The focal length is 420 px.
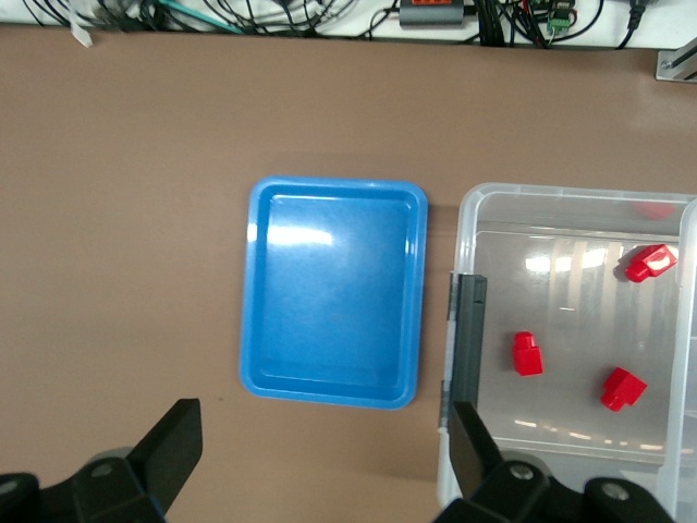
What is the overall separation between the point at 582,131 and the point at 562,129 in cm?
2.8

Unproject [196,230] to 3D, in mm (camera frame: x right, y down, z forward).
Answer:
(-245, -56, 666)

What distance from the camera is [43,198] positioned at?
0.69m

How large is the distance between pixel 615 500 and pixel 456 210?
55.9cm

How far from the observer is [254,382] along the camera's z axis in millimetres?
636

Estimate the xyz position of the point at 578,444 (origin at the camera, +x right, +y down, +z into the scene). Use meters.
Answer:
(0.332, 0.260, 0.613)

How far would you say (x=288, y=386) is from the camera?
64.1cm

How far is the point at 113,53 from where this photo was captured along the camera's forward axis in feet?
2.22

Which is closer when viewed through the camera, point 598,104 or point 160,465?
point 160,465

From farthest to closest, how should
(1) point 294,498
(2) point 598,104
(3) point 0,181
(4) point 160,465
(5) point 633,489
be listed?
(3) point 0,181 > (1) point 294,498 > (2) point 598,104 > (4) point 160,465 > (5) point 633,489

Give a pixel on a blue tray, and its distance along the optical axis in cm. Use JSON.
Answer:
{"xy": [332, 294], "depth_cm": 64.6}

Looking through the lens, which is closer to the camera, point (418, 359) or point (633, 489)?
point (633, 489)

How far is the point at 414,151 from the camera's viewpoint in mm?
631

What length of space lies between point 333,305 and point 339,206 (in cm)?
15.1

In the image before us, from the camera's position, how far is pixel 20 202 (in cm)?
69.4

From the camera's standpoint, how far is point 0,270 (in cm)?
69.8

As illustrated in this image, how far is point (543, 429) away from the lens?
2.025ft

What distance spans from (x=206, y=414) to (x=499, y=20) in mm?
736
